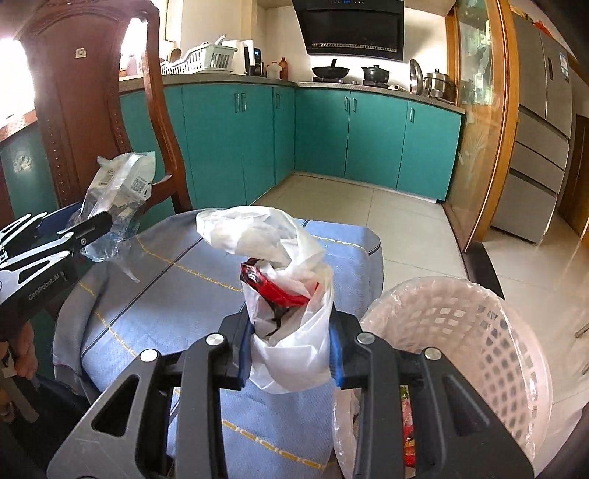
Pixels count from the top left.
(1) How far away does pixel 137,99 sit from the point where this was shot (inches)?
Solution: 18.7in, roughly.
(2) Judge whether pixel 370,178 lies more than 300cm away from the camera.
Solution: nope
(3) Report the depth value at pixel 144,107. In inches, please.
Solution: The camera is 20.2in from pixel 144,107.
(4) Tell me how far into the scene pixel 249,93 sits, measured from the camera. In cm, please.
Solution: Maybe 100.3cm.
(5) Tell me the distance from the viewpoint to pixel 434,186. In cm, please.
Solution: It's 146.4cm away.
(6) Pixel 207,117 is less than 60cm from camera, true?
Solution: nope
